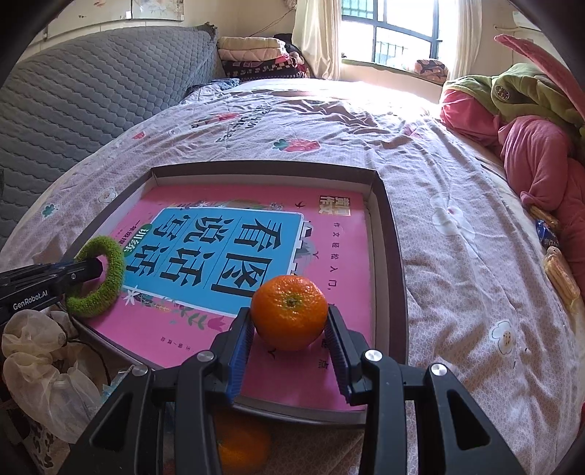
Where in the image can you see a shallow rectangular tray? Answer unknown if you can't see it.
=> <397, 278>
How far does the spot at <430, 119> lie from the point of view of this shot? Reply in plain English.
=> Looks like 45.6 cm.
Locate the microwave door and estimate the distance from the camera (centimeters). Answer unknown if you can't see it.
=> unknown
